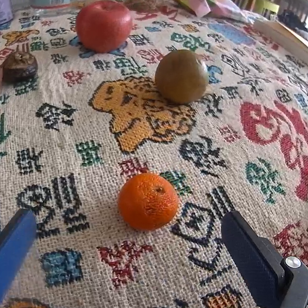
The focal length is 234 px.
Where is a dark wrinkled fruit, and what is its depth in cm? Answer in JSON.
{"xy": [20, 66], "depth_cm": 19.8}
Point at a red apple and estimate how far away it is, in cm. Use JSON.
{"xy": [104, 25], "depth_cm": 22.8}
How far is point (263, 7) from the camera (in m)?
1.48
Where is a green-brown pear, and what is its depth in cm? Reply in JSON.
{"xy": [181, 76], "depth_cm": 18.3}
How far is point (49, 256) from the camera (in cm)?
11.3
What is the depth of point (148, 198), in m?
0.12
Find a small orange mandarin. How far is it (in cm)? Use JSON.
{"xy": [148, 200], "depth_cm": 11.6}
